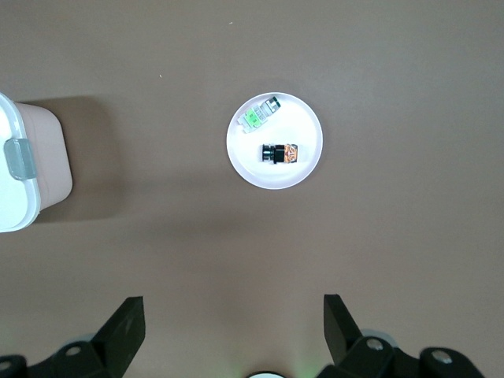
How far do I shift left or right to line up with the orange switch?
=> right by 6.8 cm
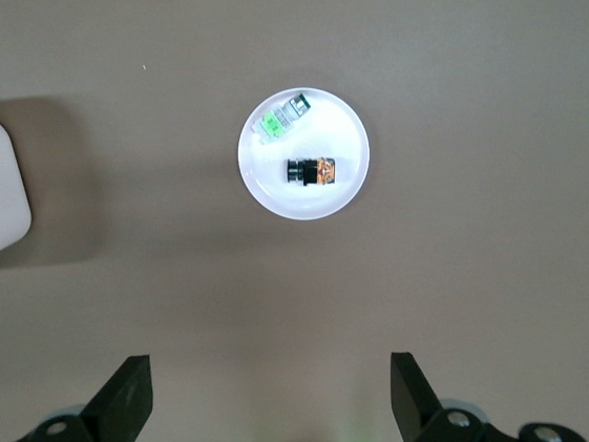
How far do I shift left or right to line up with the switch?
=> right by 3.3 cm
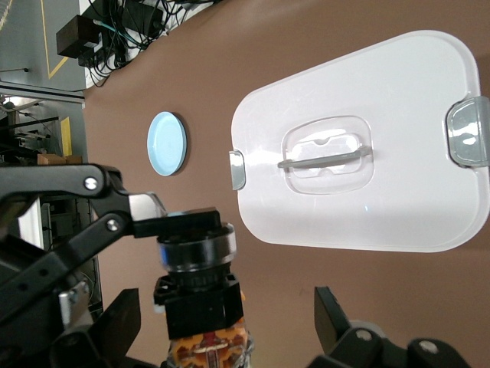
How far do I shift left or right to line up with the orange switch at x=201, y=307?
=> left by 0.6 cm
